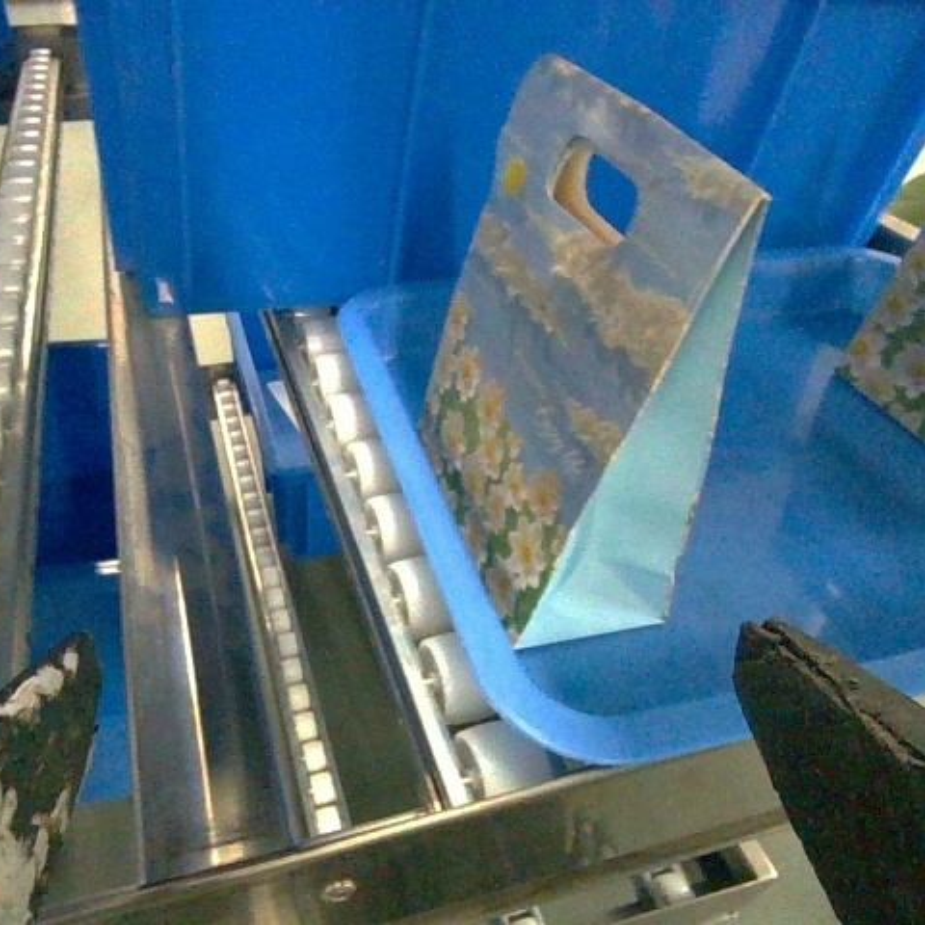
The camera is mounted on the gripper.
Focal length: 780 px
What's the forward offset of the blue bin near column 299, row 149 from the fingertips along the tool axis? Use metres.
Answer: 0.289
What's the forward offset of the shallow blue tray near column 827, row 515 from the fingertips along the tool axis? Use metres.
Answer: 0.201
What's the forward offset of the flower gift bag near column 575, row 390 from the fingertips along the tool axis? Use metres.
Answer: 0.131
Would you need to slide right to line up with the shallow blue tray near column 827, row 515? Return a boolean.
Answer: True
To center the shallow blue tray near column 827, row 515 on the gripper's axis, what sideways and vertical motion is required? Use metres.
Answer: 0.193 to the right, 0.115 down
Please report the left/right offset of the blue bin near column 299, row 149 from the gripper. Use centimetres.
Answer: 3.4 to the left
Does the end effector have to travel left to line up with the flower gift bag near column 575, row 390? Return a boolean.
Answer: False
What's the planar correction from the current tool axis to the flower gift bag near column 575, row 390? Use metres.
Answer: 0.054 to the right, 0.023 down
